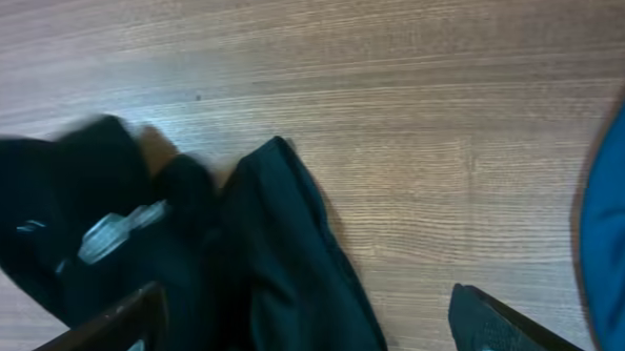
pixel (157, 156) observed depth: 0.335 m
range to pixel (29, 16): 0.396 m
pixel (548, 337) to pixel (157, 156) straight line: 0.339 m
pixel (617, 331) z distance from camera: 0.229 m
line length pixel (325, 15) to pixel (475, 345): 0.302 m
